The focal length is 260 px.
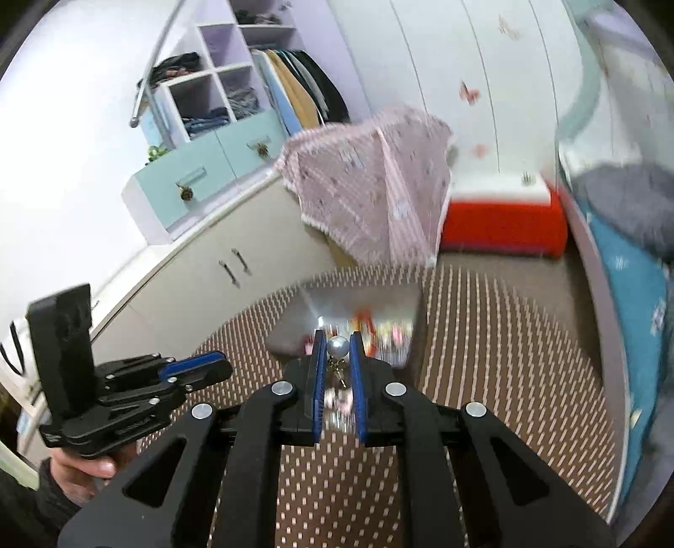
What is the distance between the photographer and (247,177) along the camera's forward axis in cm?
100.3

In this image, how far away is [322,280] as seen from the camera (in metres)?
0.418

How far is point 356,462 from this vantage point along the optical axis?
0.606 feet

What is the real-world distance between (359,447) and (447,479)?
194mm

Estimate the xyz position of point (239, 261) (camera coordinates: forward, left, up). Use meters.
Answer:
(0.911, 0.354, 0.049)

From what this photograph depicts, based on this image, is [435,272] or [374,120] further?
[374,120]

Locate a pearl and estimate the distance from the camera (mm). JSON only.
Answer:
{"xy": [338, 347], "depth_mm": 117}

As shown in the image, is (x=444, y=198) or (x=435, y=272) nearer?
(x=435, y=272)

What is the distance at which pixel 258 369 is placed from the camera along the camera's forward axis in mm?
309

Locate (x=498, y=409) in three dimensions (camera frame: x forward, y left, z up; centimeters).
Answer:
(17.4, -14.4, -11.8)

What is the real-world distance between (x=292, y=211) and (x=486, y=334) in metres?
0.995

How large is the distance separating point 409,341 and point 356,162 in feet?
2.776

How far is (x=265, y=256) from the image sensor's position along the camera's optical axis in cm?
100.9

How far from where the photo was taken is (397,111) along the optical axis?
1147 mm

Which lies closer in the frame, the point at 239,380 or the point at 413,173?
the point at 239,380

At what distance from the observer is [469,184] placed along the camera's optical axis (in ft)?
4.008

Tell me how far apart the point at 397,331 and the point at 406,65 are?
1495 mm

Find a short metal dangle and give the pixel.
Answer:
(338, 371)

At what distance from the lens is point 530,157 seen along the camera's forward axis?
104.8 centimetres
